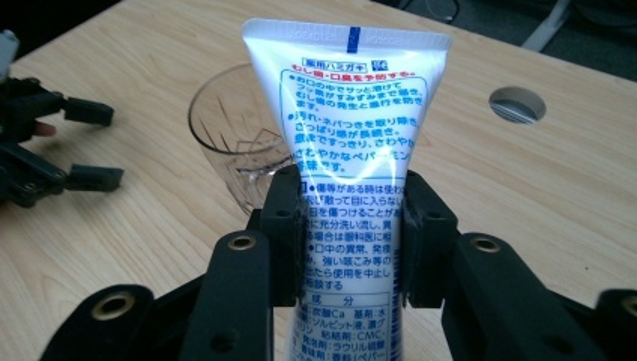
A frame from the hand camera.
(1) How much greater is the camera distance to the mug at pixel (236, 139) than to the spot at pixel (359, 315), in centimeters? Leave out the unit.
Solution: 15.3
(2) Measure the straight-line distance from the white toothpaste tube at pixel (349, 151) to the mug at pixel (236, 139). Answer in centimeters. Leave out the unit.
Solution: 16.3
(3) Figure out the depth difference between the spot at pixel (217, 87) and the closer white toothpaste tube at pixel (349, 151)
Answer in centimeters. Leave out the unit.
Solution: 12.1
